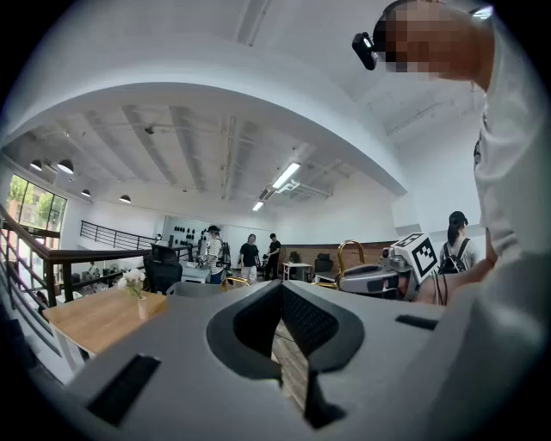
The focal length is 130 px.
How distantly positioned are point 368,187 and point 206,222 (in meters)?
6.230

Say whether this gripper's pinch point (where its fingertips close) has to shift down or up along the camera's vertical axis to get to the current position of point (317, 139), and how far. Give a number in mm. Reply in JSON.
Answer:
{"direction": "up", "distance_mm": 734}

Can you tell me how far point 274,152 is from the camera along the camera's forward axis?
2999mm

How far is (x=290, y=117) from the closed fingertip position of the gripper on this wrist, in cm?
105.9

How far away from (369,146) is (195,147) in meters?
3.969

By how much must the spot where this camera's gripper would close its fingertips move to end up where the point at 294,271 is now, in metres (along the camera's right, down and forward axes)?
(0.643, 1.950, 4.549)

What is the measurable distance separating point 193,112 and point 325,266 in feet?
15.294

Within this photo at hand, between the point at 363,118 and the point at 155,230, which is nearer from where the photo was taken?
the point at 363,118

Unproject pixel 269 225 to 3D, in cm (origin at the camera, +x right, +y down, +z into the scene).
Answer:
(-33.6, 33.0, 640.9)

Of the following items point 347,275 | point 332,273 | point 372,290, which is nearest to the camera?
point 372,290

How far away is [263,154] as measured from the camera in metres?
3.095

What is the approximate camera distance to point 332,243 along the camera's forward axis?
331.7cm

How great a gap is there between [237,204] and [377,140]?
5.732m

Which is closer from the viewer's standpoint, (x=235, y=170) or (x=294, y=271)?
(x=235, y=170)

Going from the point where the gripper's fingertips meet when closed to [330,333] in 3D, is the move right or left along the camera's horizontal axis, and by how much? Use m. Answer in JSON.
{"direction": "right", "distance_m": 0.020}

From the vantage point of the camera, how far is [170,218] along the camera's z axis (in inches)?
208.87

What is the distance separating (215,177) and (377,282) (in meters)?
5.372

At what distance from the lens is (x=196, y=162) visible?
145.07 inches

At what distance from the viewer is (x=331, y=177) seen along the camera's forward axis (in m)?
3.305

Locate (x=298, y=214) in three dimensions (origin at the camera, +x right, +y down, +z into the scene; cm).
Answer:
(84.0, -14.4, 499.3)

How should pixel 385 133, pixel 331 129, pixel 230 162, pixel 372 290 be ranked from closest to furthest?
pixel 372 290 < pixel 331 129 < pixel 385 133 < pixel 230 162

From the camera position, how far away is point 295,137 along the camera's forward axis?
39.15 inches

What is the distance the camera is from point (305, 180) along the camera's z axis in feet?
11.957

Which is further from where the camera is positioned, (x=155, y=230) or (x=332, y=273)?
(x=155, y=230)

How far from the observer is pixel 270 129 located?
2.348 metres

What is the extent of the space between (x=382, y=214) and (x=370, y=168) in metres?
1.495

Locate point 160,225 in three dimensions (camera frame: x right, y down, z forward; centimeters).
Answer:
(-557.2, 32.0, 502.1)
